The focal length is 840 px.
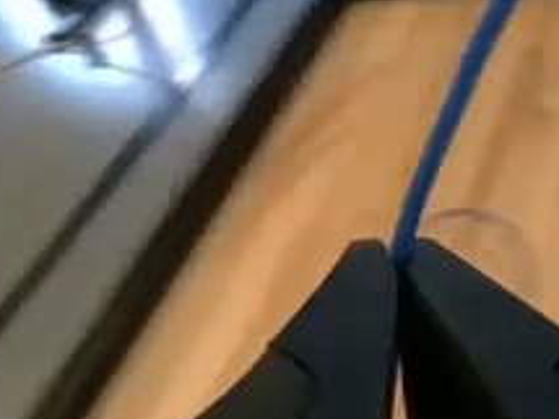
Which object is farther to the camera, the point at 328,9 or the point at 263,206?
the point at 328,9

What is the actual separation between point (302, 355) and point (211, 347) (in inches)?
13.51

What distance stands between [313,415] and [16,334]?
1818mm

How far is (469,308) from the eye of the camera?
0.083m

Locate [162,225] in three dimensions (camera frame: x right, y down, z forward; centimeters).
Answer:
(-6.4, 0.8, 46.8)

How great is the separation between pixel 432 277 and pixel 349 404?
0.029 metres

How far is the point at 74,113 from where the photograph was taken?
96.04 inches

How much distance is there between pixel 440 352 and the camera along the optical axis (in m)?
0.079

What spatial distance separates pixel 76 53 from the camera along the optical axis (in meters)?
2.724

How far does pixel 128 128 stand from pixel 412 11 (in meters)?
1.763

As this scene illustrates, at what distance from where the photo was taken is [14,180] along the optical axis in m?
2.253

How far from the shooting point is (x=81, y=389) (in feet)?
1.331

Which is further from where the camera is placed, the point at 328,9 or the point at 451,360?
the point at 328,9

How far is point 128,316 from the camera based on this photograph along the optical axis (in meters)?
0.433

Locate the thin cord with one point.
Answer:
[422, 188]

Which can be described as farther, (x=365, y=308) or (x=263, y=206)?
(x=263, y=206)

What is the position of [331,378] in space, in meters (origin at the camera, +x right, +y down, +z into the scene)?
(0.004, 0.014, 0.070)

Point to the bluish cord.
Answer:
(490, 32)

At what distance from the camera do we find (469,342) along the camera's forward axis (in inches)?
2.97
